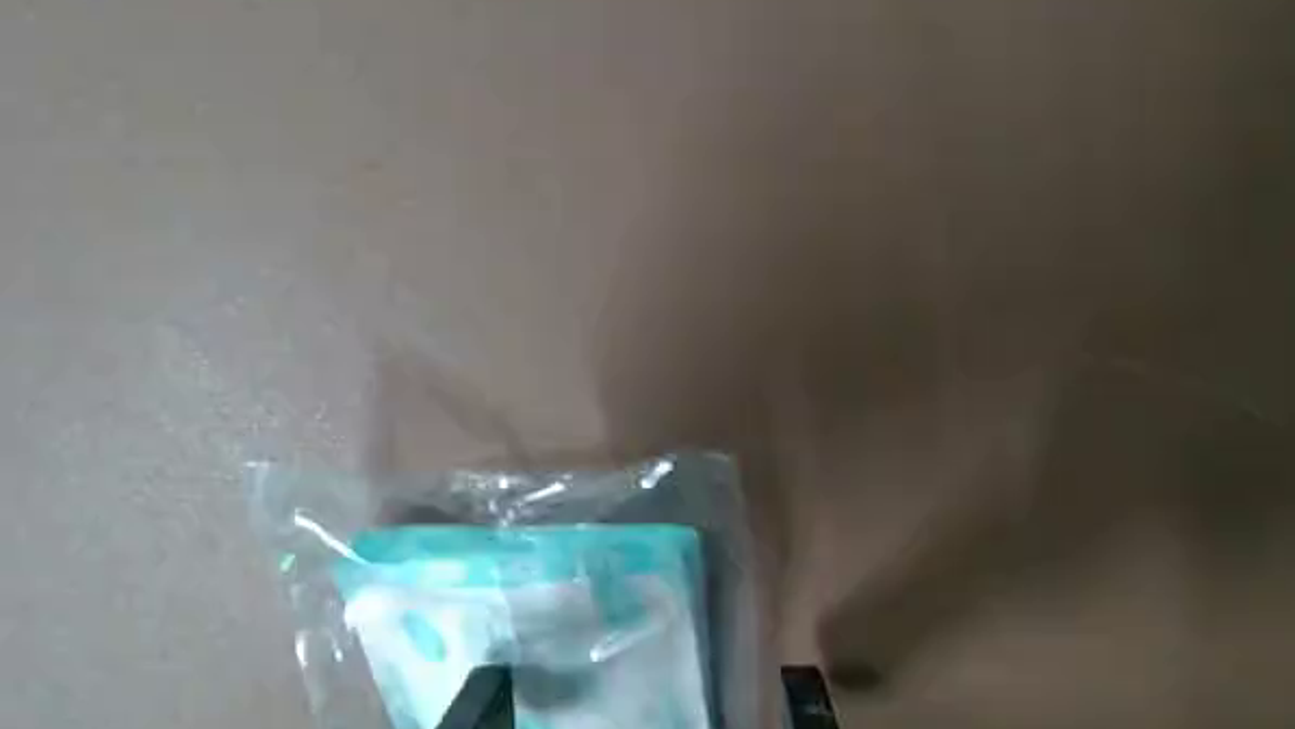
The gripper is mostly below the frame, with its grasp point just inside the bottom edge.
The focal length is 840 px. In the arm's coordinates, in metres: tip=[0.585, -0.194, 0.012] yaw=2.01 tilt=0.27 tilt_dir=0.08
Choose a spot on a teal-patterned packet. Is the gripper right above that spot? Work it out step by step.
Teal-patterned packet: pixel (552, 695)
Going straight down, the gripper lands at: (654, 684)
Gap right in the image: about -0.019 m
Gap up in the image: about -0.001 m
Image right, in the arm's axes = (cos(yaw), sin(yaw)) = (cos(2.01), sin(2.01)) = (-0.425, 0.905)
Image up, in the arm's axes = (-sin(yaw), cos(yaw)) = (-0.905, -0.425)
Move = gap right * image right + gap up * image up = -0.019 * (-0.425, 0.905) + (-0.001) * (-0.905, -0.425) = (0.009, -0.017) m
New position = tip + move = (0.585, -0.194) + (0.009, -0.017) = (0.594, -0.211) m
Distance to move = sqrt(0.009^2 + (-0.017)^2) = 0.019 m
Lined up (within 0.02 m)? 0.019 < 0.02, so yes
